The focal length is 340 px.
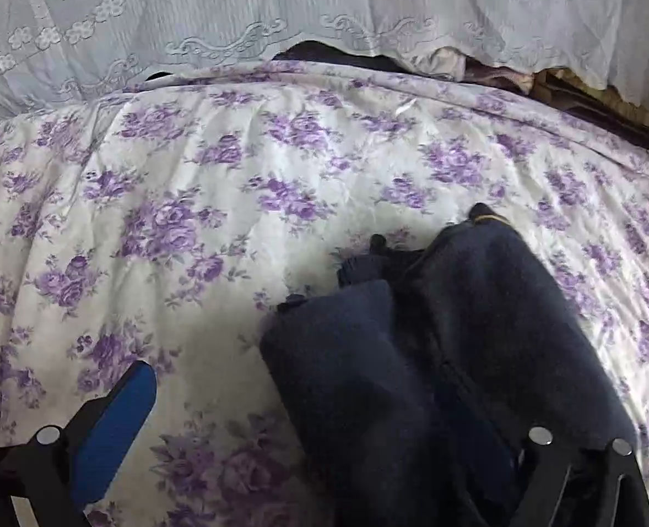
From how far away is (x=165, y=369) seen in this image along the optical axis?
0.15m

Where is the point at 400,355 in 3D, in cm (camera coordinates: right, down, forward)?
(3.4, 4.0, 14.3)

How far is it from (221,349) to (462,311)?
0.398 ft

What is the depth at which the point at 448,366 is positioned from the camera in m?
0.11

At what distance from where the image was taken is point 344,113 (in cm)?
33.9

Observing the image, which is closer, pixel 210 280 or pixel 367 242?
pixel 210 280

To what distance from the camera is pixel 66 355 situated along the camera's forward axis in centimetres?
14.4

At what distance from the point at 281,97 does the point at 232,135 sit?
0.10 metres

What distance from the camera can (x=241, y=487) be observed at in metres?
0.12

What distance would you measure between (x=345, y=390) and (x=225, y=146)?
0.23 meters

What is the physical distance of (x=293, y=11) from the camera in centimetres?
38.6

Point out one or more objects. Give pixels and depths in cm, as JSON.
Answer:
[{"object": "dark navy knitted garment", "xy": [415, 349], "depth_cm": 14.8}, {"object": "floral bed sheet", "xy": [189, 217], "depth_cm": 21.7}]

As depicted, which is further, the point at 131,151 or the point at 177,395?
the point at 131,151

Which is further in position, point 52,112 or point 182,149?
point 52,112

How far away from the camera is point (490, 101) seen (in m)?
0.36

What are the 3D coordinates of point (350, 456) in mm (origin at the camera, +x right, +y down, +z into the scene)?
(11, 70, 109)

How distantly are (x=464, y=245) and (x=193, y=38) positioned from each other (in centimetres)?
46.2

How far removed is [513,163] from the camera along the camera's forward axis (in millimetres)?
324
